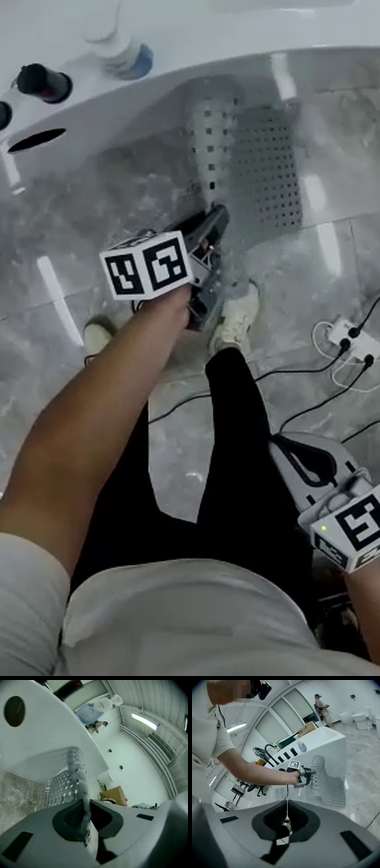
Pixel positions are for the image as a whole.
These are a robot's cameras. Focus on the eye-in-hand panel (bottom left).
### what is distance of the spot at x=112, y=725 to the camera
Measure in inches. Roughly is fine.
95 in.

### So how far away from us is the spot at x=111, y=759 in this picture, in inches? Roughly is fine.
101 in.

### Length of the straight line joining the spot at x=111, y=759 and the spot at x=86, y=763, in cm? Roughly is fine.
251 cm.

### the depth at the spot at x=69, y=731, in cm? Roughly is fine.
13 cm.

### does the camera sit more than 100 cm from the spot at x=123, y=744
Yes.

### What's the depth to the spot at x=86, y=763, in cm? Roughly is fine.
29 cm.

